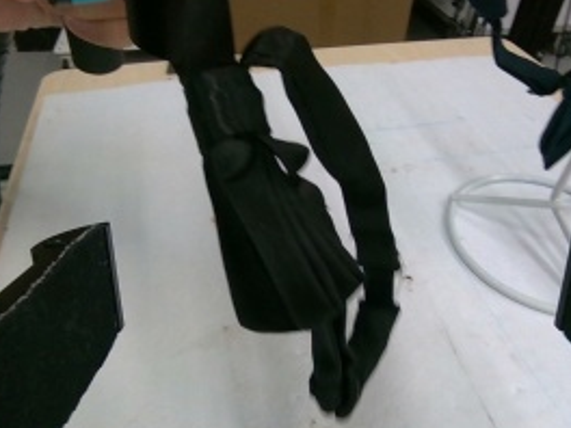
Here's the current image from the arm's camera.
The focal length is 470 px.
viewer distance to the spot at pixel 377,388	24 centimetres.
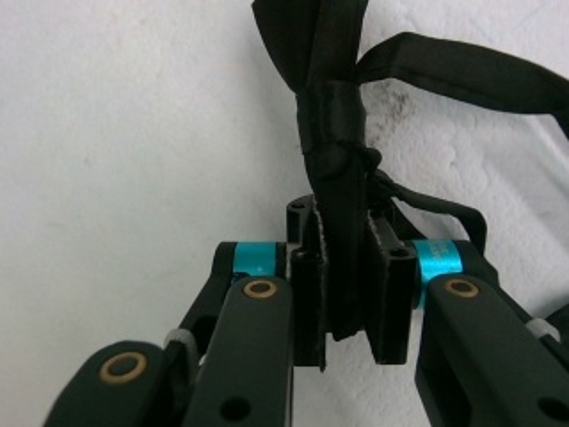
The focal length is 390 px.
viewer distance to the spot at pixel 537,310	11 centimetres.
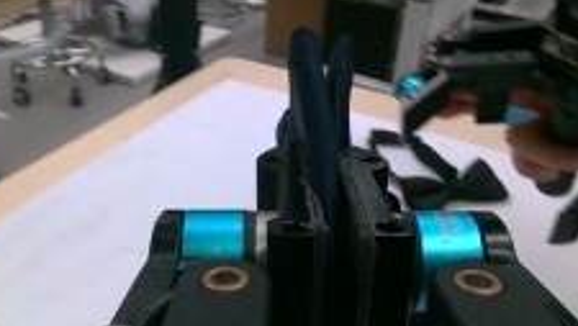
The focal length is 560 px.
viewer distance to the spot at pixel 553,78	30 centimetres.
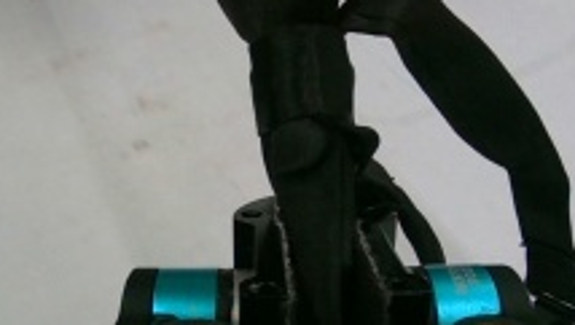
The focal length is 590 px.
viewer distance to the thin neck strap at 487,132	10 centimetres.
